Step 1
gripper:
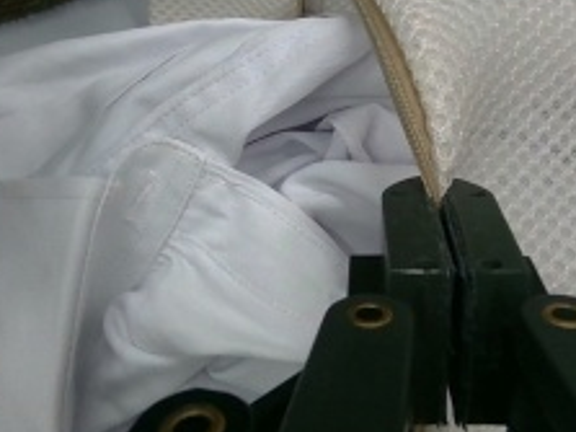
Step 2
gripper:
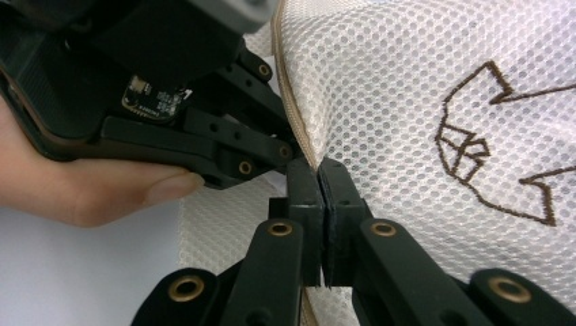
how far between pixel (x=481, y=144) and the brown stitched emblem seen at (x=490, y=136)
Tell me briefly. Looks like 0.6 centimeters.
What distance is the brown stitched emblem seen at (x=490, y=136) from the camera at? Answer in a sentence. That's 13.8 centimeters.
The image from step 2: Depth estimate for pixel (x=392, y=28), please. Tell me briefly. 13.4 centimeters.
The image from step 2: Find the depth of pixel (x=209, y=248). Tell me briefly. About 15.1 centimeters from the camera.
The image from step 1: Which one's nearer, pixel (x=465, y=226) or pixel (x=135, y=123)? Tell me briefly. Looks like pixel (x=465, y=226).
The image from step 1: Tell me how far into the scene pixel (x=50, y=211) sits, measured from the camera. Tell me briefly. About 13.0 centimeters from the camera.
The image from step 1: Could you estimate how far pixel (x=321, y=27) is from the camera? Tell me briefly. Estimated at 16.0 centimeters.
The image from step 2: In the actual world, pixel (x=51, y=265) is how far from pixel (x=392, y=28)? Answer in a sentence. That's roughly 19.9 centimeters.
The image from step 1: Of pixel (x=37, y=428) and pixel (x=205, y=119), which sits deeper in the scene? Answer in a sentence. The more distant is pixel (x=205, y=119).
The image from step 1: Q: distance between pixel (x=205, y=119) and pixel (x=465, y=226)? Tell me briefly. Just about 8.0 centimeters.
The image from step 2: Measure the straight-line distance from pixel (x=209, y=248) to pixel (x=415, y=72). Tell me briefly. Around 13.1 centimeters.
